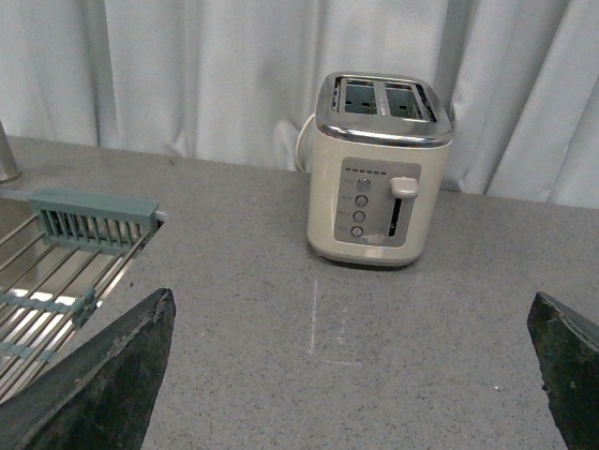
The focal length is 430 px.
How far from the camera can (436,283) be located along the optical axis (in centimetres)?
52.6

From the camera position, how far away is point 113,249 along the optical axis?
648 mm

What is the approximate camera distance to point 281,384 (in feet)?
1.30

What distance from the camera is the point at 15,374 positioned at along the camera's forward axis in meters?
0.45

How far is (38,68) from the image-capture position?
736 mm

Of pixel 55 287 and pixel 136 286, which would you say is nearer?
pixel 136 286

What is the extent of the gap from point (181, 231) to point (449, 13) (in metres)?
0.49

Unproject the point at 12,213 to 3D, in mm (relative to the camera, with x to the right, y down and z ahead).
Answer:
(-451, -18, 675)

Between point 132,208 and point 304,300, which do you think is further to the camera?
point 132,208

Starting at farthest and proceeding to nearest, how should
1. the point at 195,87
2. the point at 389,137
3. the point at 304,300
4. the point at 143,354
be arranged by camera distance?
the point at 195,87, the point at 304,300, the point at 389,137, the point at 143,354

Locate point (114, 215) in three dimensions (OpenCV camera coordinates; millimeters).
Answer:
(-270, -13, 626)

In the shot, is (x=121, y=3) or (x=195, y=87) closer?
(x=121, y=3)

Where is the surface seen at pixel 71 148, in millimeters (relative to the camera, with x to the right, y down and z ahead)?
(-425, -143, 801)

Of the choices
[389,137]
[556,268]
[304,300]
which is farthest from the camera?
[556,268]

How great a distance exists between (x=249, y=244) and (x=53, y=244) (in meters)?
0.32

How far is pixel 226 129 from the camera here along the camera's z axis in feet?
2.45

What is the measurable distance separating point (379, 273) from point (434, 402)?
0.18 m

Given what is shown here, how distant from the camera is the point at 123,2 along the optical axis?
642 mm

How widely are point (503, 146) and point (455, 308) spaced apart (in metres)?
0.33

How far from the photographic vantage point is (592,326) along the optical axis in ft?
0.28

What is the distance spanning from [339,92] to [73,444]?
20.53 inches

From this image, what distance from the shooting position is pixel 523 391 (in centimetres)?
40.0

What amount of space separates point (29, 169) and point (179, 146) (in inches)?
9.80
